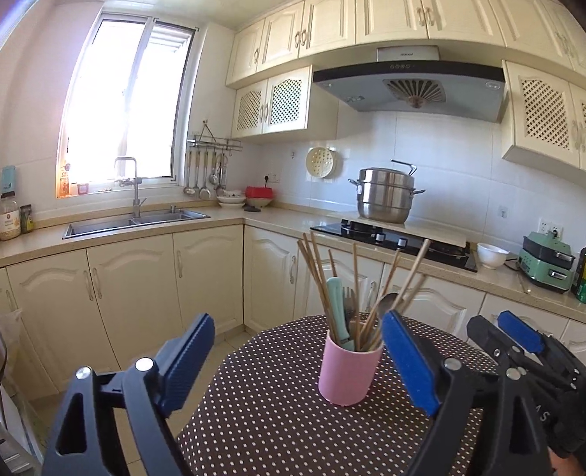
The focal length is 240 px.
What's the distance to the spot at pixel (155,176) from the camera position? Answer: Approximately 1.47 m.
Is it more than 1.9 m from the camera to the spot at pixel (178,144)? Write 1 for yes and 0 for no. Answer: 0
Depth to the spot at pixel (146,132), please. Answer: Approximately 1.32 m.
